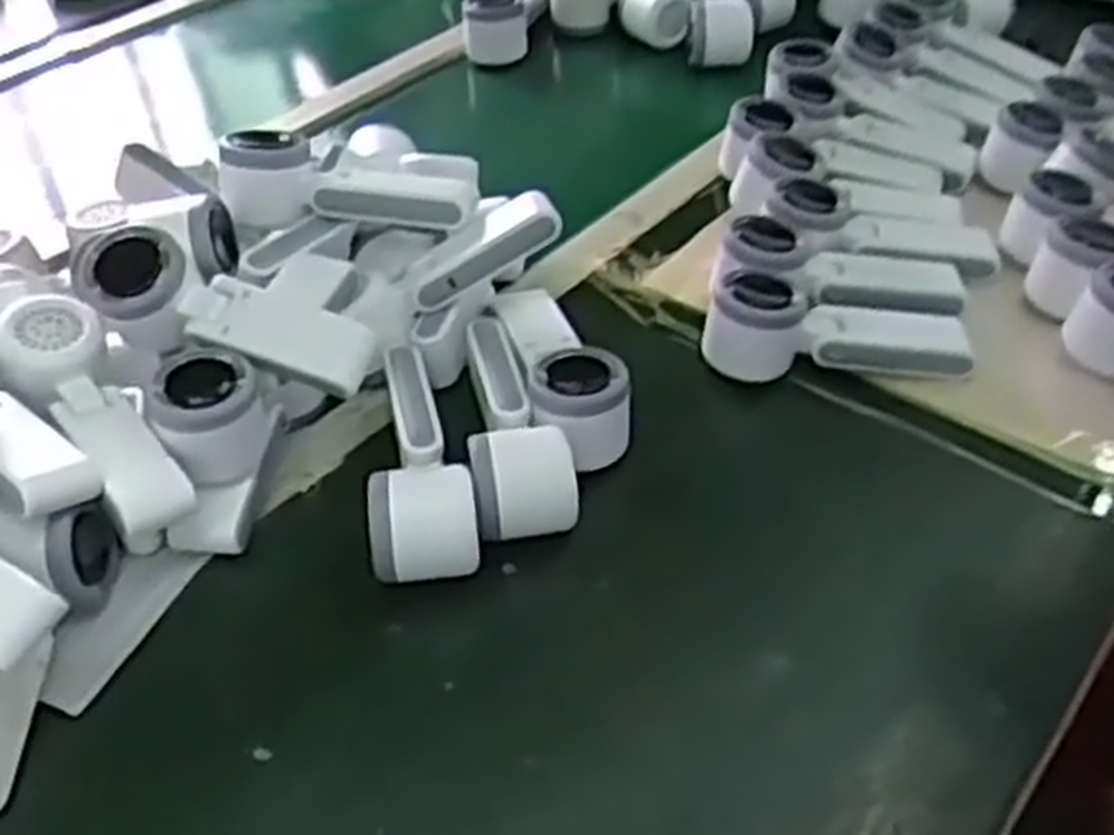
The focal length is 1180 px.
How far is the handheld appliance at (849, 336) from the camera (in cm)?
73.5
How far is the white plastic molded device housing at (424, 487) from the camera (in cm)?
66.3
